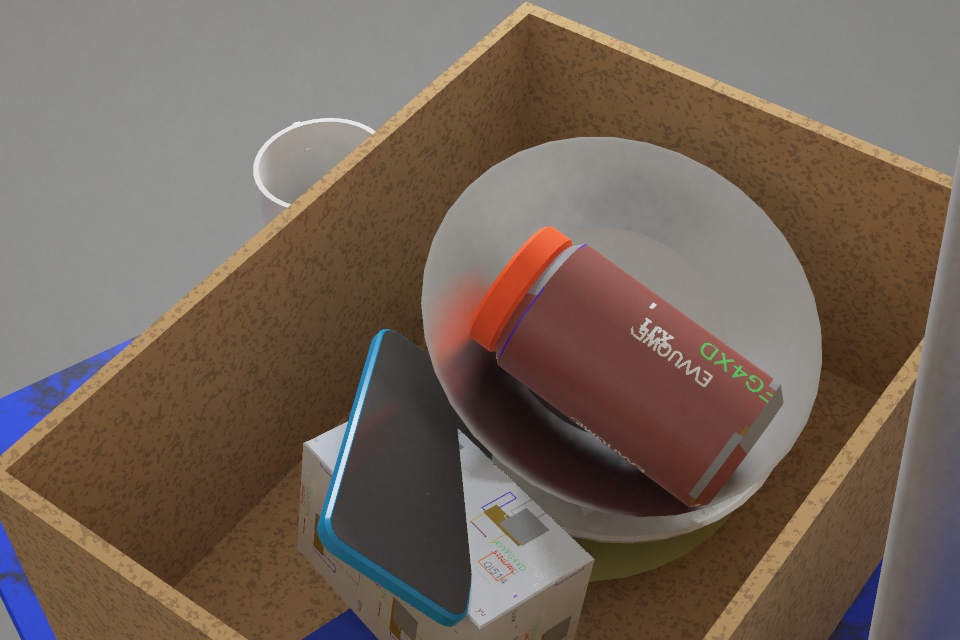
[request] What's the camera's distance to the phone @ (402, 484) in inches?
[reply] 26.5in.
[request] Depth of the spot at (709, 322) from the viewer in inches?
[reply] 30.7in.
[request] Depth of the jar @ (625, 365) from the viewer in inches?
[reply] 26.6in.
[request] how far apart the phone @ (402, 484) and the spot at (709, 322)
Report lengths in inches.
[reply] 7.7in.
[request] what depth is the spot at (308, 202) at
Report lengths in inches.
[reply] 30.2in.
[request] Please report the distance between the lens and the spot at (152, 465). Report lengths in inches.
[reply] 29.6in.
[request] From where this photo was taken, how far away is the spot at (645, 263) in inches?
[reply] 30.9in.
